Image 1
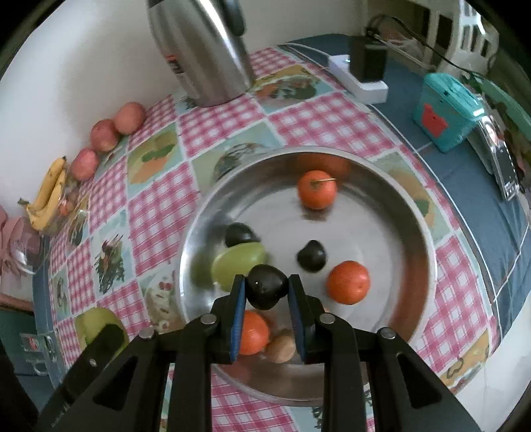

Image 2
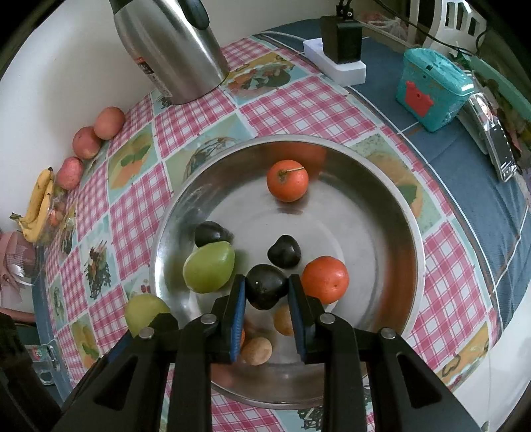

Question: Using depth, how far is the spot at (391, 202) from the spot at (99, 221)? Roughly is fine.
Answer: 39 centimetres

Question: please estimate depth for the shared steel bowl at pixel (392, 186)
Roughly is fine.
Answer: 13 centimetres

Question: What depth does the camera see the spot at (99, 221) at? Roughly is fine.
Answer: 25 centimetres

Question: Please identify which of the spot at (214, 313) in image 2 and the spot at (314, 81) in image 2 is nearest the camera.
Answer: The spot at (214, 313) in image 2

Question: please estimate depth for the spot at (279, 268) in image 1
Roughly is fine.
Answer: 19 centimetres

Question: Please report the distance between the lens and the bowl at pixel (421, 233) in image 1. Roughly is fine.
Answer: 13 centimetres

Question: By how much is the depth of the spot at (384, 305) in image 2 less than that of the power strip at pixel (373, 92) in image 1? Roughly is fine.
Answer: 7 centimetres

